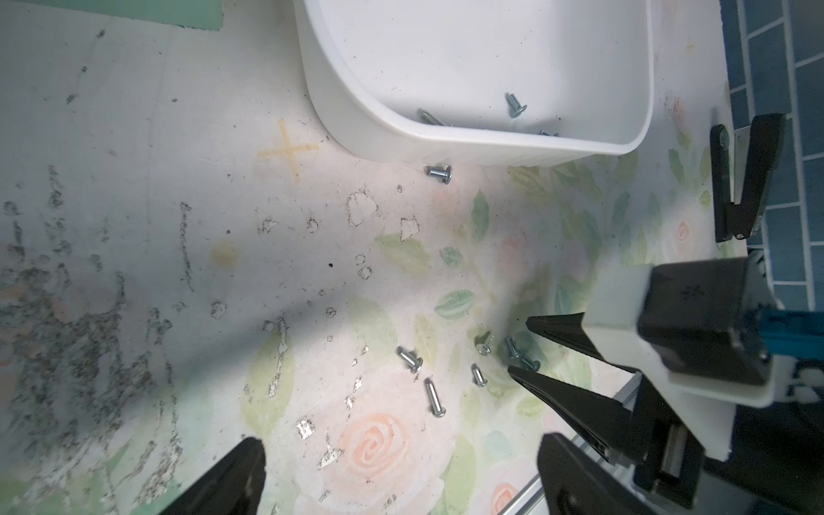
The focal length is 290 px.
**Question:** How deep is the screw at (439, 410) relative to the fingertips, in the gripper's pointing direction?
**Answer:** Close to 0.08 metres.

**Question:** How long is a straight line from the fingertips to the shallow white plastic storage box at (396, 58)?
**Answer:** Estimated at 0.20 metres.

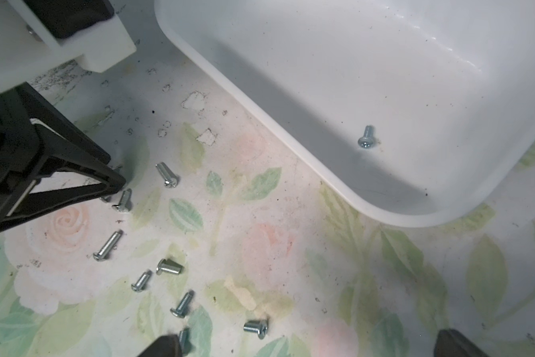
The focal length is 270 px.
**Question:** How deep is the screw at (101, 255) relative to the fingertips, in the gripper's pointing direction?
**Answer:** Close to 0.11 metres.

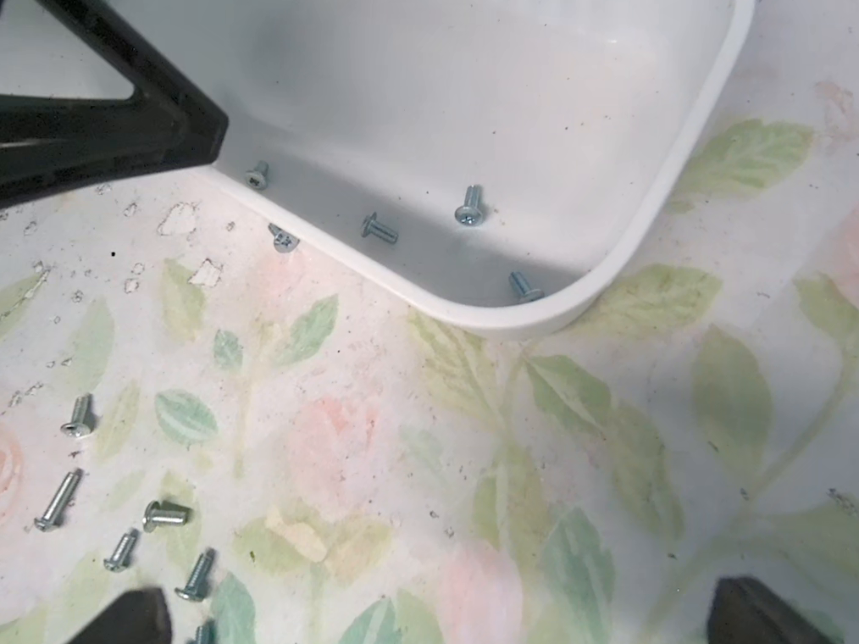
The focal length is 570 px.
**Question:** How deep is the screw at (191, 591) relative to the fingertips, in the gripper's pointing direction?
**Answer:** Close to 0.09 metres.

